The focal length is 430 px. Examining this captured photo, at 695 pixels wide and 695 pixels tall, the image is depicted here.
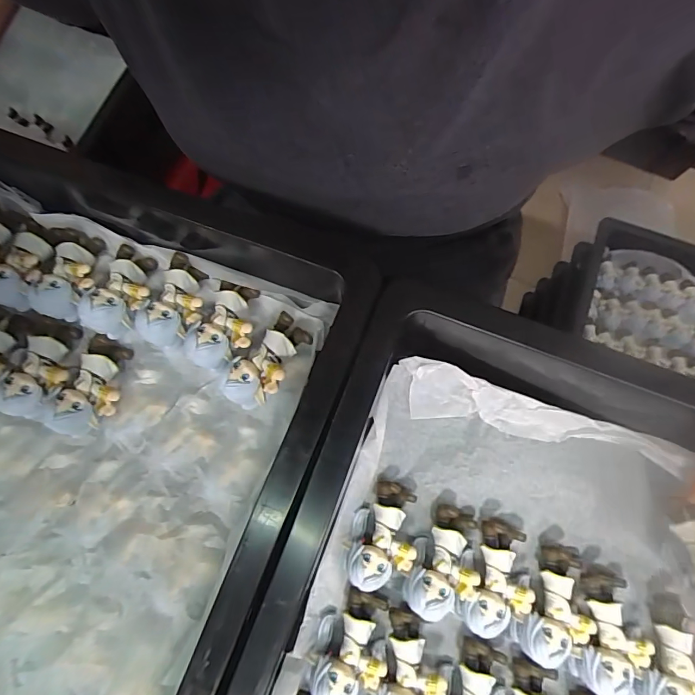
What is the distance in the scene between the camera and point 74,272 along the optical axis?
276 millimetres

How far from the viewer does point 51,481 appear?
26.8 centimetres

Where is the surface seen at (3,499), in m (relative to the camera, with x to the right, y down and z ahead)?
(-0.212, 0.094, 0.265)

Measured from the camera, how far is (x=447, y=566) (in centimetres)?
25.4

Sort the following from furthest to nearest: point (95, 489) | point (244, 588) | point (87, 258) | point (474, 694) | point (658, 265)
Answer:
point (658, 265)
point (87, 258)
point (95, 489)
point (474, 694)
point (244, 588)

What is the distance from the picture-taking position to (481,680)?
0.243 meters

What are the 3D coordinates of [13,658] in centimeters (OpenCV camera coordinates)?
(-18.3, 17.0, 23.6)

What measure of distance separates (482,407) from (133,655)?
0.248 metres

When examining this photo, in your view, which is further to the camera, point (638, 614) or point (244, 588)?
point (638, 614)

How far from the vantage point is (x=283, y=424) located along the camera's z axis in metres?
0.274

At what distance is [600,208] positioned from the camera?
3.847ft

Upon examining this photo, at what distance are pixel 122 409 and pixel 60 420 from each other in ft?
0.110

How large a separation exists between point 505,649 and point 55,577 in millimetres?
270

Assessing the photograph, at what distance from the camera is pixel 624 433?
0.853 feet

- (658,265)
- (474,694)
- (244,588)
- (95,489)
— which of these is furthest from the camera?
(658,265)

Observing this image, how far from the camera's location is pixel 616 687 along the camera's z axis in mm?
235

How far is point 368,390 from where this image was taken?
0.221 metres

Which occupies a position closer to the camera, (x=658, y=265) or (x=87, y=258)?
(x=87, y=258)

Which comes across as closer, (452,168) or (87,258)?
(452,168)

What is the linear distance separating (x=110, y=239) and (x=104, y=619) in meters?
0.238

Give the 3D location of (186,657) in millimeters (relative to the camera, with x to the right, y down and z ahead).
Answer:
(-87, 168, 233)

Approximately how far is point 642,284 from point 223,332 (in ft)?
2.473

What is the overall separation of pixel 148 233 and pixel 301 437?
191 mm
